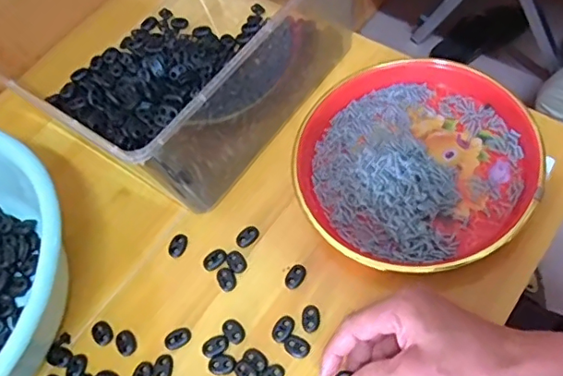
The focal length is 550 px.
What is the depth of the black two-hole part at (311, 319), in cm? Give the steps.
Edges: (310, 304), (310, 333)
Actual size: about 2.4 cm
Apparent size = 333 - 304 = 29 px
Distance = focal length * actual size / apparent size = 550 * 2.4 / 29 = 45.5 cm
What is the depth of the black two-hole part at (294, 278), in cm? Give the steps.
Edges: (302, 265), (288, 288)
Actual size: about 2.4 cm
Apparent size = sqrt((302 - 288)^2 + (288 - 265)^2) = 27 px
Distance = focal length * actual size / apparent size = 550 * 2.4 / 27 = 48.9 cm
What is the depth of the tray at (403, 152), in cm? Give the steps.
Edges: (292, 165), (545, 165)
Actual size: about 23.8 cm
Apparent size = 545 - 292 = 253 px
Distance = focal length * actual size / apparent size = 550 * 23.8 / 253 = 51.7 cm
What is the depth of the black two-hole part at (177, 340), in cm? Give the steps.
Edges: (164, 345), (190, 332)
Actual size: about 2.5 cm
Apparent size = sqrt((190 - 164)^2 + (345 - 332)^2) = 29 px
Distance = focal length * actual size / apparent size = 550 * 2.5 / 29 = 47.4 cm
